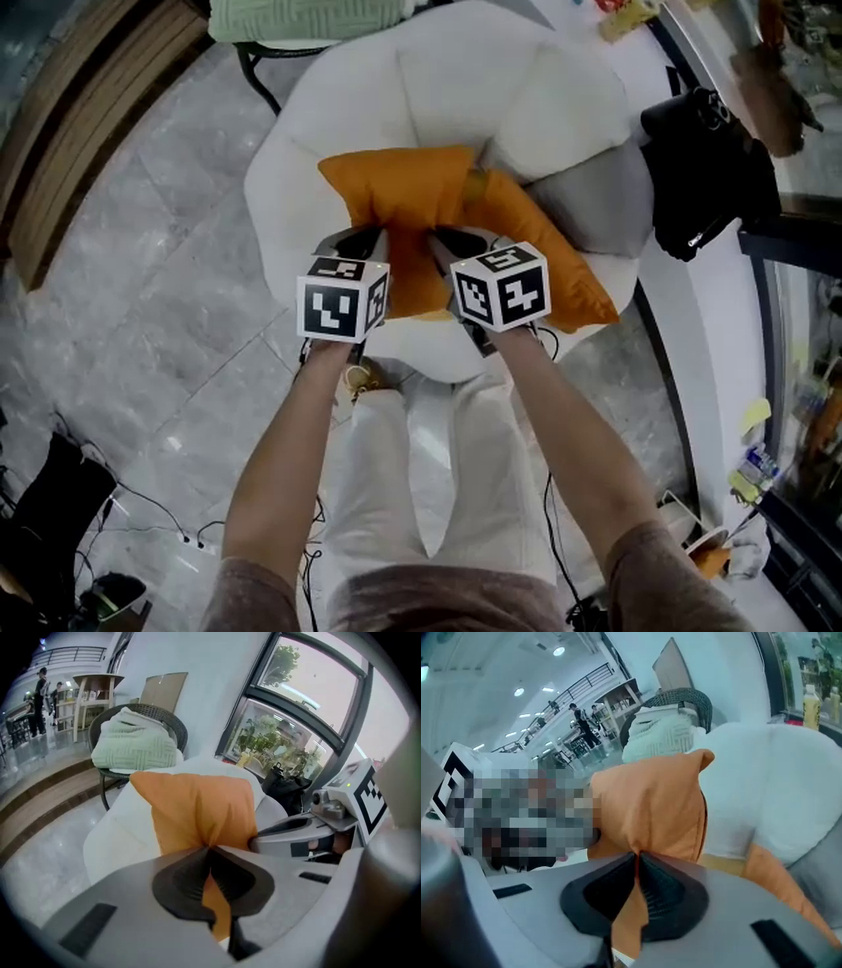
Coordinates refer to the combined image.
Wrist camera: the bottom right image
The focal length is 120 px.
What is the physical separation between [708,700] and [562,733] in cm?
663.6

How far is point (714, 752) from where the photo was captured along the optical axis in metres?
0.262

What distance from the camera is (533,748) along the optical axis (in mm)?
5363

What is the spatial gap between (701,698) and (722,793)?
1.657 ft

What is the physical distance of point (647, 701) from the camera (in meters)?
0.648

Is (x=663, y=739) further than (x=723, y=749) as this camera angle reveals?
Yes

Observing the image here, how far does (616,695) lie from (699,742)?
1.645 meters

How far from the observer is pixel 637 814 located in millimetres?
109

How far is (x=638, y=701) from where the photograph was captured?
4.016 feet

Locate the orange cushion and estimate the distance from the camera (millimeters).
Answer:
[654, 808], 107 millimeters

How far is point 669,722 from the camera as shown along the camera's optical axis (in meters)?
0.405

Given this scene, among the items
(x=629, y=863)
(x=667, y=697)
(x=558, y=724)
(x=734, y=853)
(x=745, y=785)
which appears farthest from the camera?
(x=558, y=724)

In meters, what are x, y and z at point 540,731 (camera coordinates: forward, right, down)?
(4.966, -5.011, -3.649)

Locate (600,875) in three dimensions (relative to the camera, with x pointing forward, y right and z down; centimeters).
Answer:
(6.6, -2.0, 4.7)

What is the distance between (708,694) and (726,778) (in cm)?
57.8

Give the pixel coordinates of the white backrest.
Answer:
(772,784)

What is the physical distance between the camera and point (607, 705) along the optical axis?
1288 millimetres

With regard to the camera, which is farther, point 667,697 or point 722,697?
point 667,697

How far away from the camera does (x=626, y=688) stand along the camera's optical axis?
112.2 centimetres
